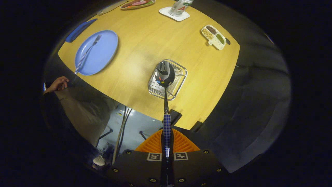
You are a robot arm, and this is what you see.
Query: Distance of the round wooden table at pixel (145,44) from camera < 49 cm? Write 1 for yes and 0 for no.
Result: 1
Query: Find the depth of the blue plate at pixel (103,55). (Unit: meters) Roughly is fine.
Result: It's 0.20 m away.
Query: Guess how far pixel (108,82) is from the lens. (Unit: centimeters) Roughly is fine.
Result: I'd say 25 cm.
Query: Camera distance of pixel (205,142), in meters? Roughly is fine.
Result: Maybe 0.50 m.
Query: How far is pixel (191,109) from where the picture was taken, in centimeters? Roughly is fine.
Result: Close to 37 cm.
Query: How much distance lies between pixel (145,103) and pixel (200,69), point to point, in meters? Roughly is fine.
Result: I get 0.27 m.
